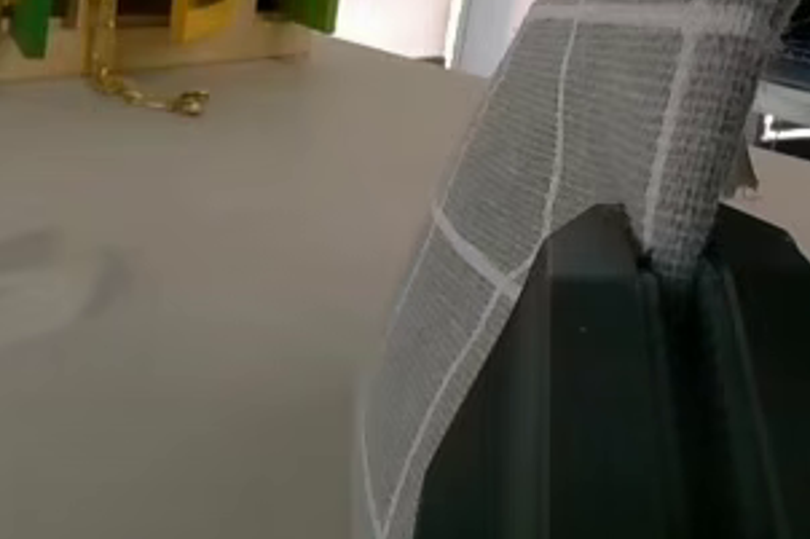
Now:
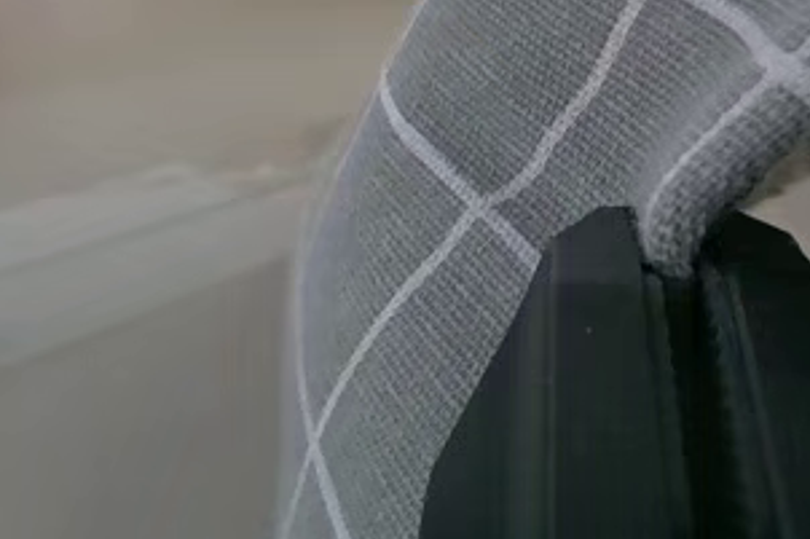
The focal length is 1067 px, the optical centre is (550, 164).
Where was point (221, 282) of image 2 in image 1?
out of view
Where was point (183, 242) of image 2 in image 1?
out of view
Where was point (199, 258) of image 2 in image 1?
out of view
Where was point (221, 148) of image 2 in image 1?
out of view
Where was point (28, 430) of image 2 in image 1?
out of view
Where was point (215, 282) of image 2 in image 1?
out of view
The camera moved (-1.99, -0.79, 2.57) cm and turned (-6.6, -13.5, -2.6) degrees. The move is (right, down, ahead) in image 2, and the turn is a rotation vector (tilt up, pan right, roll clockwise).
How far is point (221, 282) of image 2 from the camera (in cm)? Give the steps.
Match in image 1: out of view, so can't triangulate
Estimated depth ≈ 24.0 cm
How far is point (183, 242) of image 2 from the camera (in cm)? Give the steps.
Match in image 1: out of view, so can't triangulate
Estimated depth ≈ 25.2 cm
